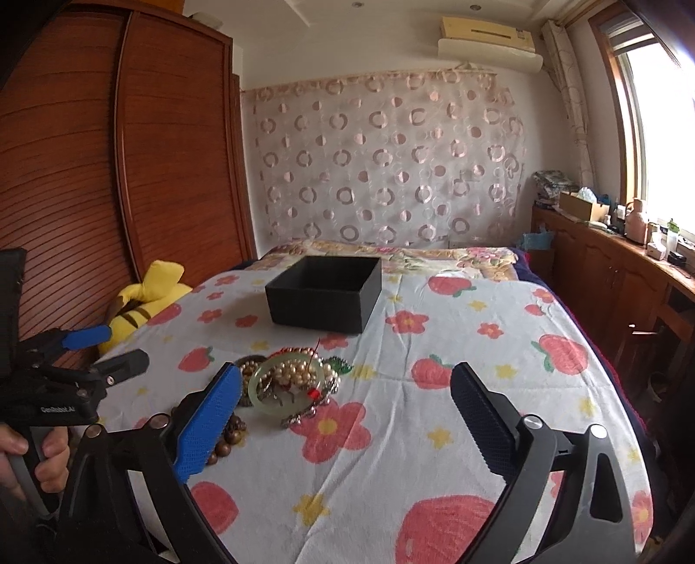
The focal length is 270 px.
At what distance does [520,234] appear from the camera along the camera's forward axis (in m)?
1.849

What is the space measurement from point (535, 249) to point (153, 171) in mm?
2157

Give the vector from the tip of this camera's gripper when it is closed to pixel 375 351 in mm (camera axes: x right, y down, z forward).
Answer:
(32, 28, 160)

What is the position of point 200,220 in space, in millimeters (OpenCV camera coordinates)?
(-663, -331, 1067)

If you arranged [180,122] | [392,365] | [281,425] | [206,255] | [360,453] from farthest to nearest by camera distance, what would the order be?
[206,255]
[180,122]
[392,365]
[281,425]
[360,453]

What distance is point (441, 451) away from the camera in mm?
167

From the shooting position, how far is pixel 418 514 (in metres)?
0.124

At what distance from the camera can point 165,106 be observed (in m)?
0.693

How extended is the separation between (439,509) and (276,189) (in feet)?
7.879

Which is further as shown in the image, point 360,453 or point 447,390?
point 447,390

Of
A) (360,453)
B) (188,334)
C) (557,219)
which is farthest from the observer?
(557,219)

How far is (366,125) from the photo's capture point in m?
1.804

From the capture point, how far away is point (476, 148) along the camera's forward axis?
166.8 centimetres

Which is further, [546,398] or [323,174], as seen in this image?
[323,174]

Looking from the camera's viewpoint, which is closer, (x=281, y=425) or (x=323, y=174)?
(x=281, y=425)

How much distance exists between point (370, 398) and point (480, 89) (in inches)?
91.32

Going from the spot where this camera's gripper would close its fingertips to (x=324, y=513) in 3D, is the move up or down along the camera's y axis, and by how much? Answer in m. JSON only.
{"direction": "down", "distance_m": 0.109}

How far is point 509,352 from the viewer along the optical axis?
0.256 m

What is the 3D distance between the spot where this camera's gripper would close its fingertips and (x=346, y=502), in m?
0.104

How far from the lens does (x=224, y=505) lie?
0.427 feet

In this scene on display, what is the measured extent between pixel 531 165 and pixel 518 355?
2.176m

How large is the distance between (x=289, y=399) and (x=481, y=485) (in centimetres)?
17.8

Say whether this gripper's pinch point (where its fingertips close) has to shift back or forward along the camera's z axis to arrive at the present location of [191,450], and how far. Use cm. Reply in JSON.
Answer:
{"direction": "back", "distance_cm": 6.7}

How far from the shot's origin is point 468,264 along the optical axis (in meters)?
1.210

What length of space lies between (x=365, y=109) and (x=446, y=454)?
2223 millimetres

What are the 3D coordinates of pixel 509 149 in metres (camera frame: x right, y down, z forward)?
(1.281, -1.129, 1.588)

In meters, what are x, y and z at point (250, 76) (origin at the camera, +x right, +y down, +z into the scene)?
(-0.875, -1.989, 1.735)
